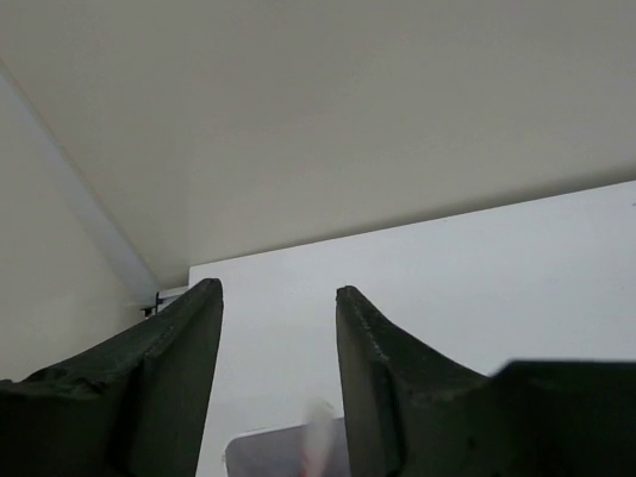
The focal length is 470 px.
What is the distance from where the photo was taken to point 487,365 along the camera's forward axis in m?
0.386

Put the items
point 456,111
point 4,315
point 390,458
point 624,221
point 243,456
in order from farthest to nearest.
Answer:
point 624,221
point 456,111
point 4,315
point 243,456
point 390,458

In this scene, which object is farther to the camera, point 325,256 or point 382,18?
point 325,256

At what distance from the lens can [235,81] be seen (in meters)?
0.365

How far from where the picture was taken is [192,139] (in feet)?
1.299

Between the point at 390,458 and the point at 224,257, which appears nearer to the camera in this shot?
the point at 390,458

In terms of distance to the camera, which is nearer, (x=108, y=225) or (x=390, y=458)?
(x=390, y=458)

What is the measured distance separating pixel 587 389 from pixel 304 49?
35.9 centimetres

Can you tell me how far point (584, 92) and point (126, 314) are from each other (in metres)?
0.479

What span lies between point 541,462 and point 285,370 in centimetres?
38.5

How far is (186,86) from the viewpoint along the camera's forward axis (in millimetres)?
362

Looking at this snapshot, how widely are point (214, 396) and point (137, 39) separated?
28.8cm

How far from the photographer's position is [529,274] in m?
0.444

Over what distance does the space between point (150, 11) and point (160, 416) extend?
312 millimetres

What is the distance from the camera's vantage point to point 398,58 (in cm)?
37.4

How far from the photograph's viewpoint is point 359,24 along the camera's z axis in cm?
34.9

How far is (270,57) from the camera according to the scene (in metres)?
0.356

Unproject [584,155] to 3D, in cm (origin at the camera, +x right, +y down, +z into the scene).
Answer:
(26.7, -8.4, 48.0)

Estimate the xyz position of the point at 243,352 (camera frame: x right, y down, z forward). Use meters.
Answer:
(-0.067, 0.103, 0.419)

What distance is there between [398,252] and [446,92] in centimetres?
16.2

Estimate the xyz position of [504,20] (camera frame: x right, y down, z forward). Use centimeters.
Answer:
(14.3, -16.7, 36.5)

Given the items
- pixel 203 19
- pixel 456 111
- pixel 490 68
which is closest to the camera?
pixel 203 19

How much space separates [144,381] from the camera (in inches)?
3.11
